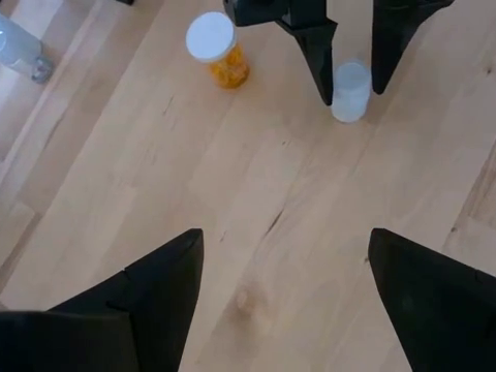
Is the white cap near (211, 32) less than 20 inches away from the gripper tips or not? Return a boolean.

True

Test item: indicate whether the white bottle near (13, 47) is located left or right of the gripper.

Left.

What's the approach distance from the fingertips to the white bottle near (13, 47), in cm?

31.0 centimeters.

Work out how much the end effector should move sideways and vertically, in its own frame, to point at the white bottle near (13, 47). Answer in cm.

Left by 28.4 centimeters, then up by 7.9 centimeters.

